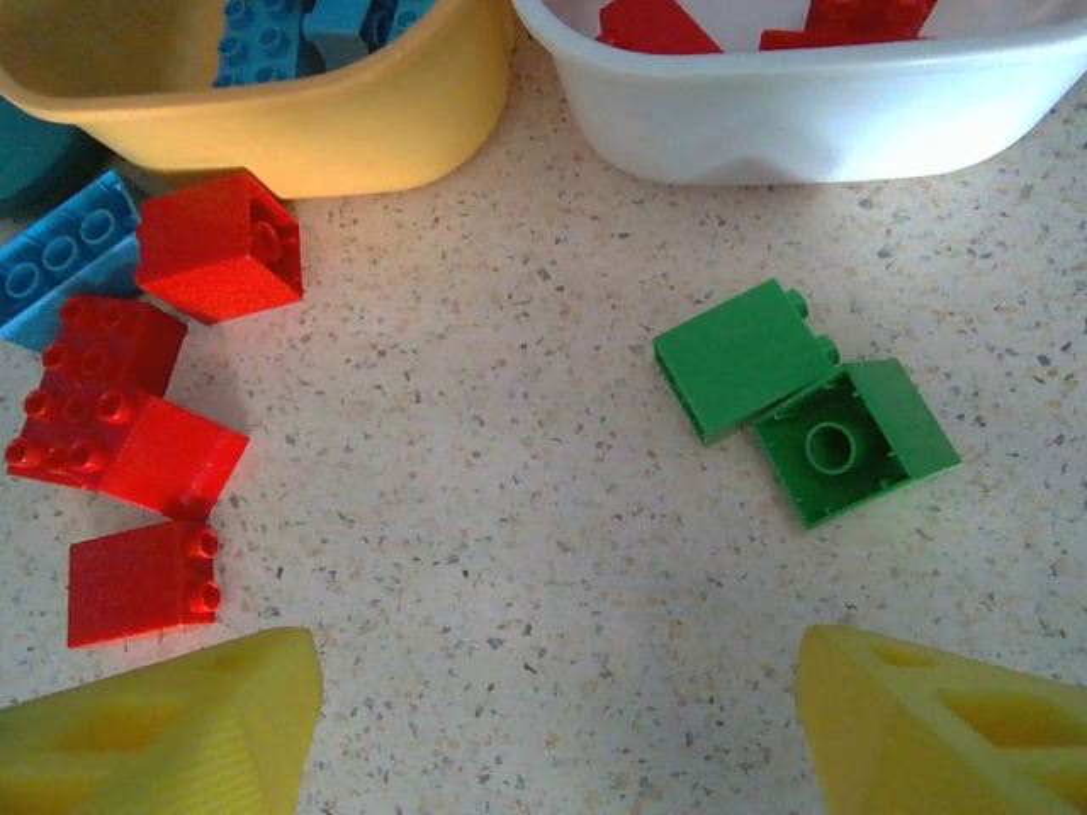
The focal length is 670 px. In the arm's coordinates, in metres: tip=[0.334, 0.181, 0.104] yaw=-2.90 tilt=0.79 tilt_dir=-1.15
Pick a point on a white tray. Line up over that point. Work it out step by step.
White tray: pixel (799, 111)
Spot straight below the gripper: (616, 647)
Gap right in the picture ≈ 0.054 m
Gap up in the picture ≈ 0.123 m
Picture right, in the arm's axes = (cos(yaw), sin(yaw)) = (cos(-2.90), sin(-2.90)) = (-0.971, -0.239)
Picture up, in the arm's axes = (-sin(yaw), cos(yaw)) = (0.239, -0.971)
Move = gap right · picture right + gap up · picture up = 0.054 · (-0.971, -0.239) + 0.123 · (0.239, -0.971) = (-0.023, -0.132) m
Target = tip + move = (0.334, 0.181) + (-0.023, -0.132) = (0.311, 0.049) m
Length of the move = √((-0.023)² + (-0.132)²) = 0.134 m
Lined up before the move (within 0.02 m)? 0.134 ≥ 0.02, so no
